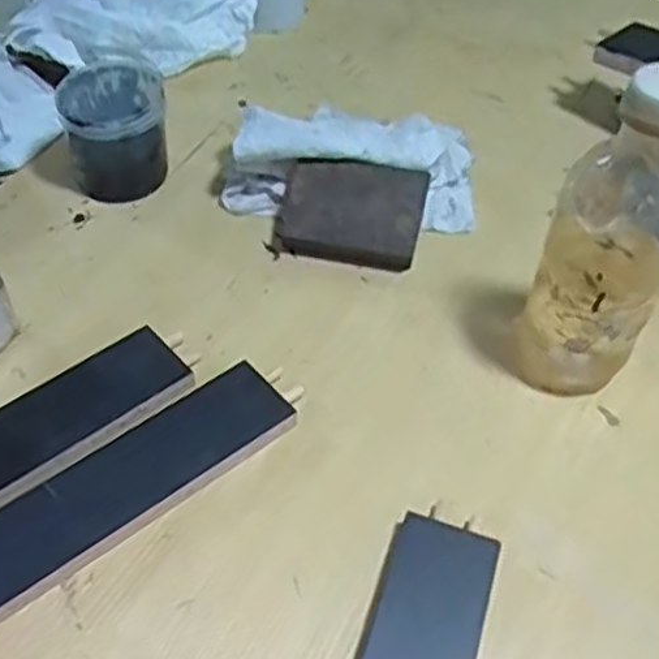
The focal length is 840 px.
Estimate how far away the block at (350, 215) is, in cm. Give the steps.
Opposite edges: (280, 200), (421, 224)
True size ≈ 10.7 cm
Size in pixels = √((421 − 280)² + (224 − 200)²) = 143 px
Depth = focal length × true size ÷ size in pixels = 840 × 10.7 ÷ 143 = 62.9 cm
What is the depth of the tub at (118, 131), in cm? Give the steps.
Opposite edges: (111, 57), (111, 203)
True size ≈ 11.7 cm
Size in pixels = 203 − 57 = 146 px
Depth = focal length × true size ÷ size in pixels = 840 × 11.7 ÷ 146 = 67.3 cm
